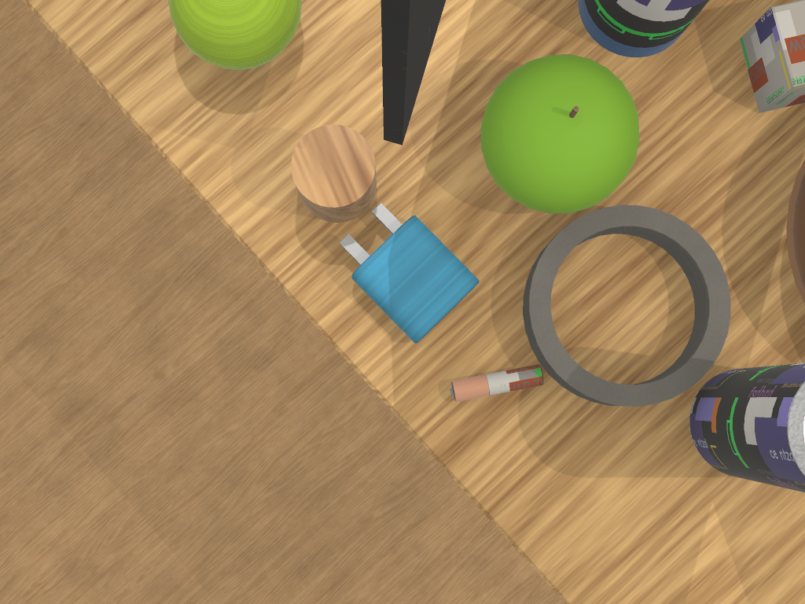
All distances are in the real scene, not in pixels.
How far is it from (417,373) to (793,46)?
0.235m

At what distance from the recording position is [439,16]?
417mm

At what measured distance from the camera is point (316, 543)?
1.338m

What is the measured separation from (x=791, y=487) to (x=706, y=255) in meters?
0.126

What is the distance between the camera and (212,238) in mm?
1373

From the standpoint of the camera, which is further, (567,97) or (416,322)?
(416,322)

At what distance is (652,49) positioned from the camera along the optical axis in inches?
20.35

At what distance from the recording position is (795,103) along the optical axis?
522 mm

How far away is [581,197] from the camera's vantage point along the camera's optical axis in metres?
0.471

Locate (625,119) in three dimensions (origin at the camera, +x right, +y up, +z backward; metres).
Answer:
(0.100, 0.082, -0.463)

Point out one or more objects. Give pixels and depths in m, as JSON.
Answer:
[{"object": "battery", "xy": [497, 383], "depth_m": 0.501}, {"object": "plug", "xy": [410, 274], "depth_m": 0.493}]

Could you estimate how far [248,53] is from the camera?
0.485m

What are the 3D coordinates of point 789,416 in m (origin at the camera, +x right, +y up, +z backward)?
(0.143, -0.042, -0.382)

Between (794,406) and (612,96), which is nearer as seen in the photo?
(794,406)

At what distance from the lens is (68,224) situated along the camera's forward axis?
4.504 feet

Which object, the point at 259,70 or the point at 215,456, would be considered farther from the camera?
the point at 215,456

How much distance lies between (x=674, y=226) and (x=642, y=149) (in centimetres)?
5.0

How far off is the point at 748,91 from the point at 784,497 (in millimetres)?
204
